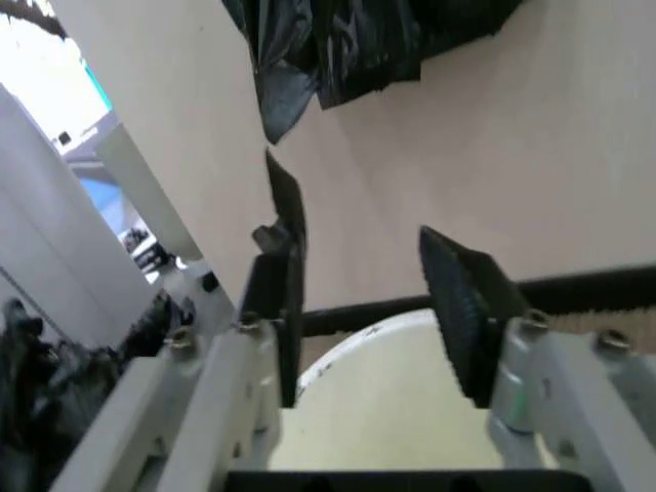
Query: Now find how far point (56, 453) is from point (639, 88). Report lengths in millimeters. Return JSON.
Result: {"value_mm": 1080}
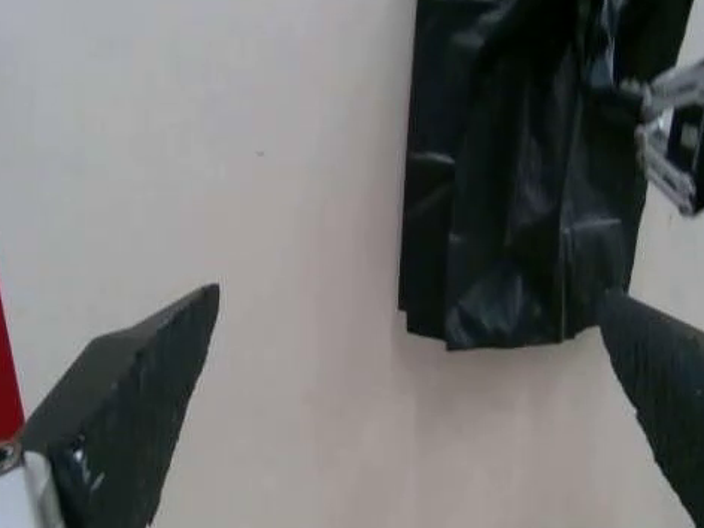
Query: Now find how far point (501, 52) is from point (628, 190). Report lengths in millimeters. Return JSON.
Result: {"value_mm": 205}
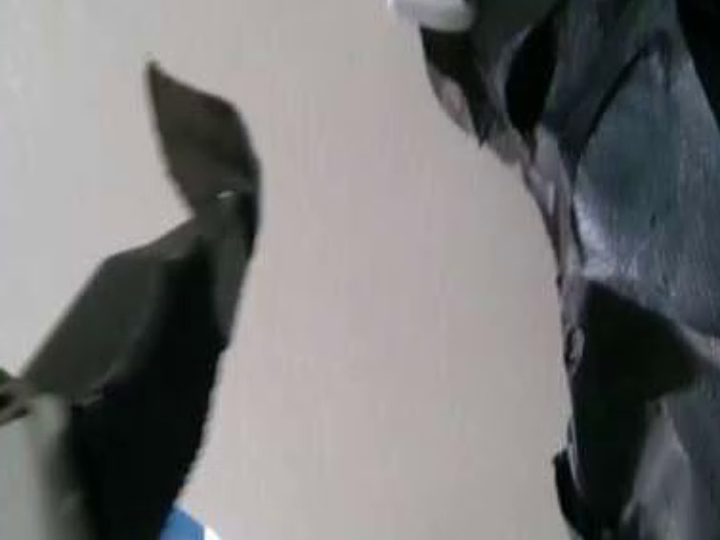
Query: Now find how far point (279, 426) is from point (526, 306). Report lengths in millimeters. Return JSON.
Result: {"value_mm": 244}
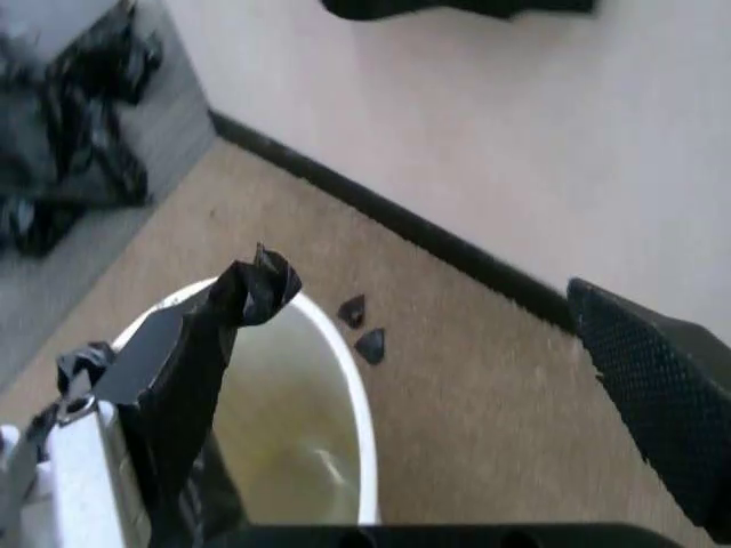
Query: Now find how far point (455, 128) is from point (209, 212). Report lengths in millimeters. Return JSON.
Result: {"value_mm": 542}
